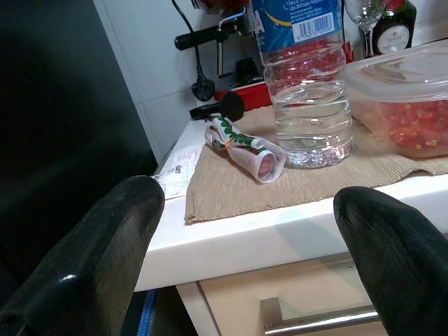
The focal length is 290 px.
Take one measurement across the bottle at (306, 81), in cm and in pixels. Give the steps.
Physical size ~ 5.7 cm
Edges: (267, 85), (343, 78)
Size in pixels = sqrt((343 - 267)**2 + (85 - 78)**2) = 76 px
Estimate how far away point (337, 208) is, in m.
0.099
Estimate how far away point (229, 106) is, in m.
0.473
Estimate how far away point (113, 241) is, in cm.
6.4
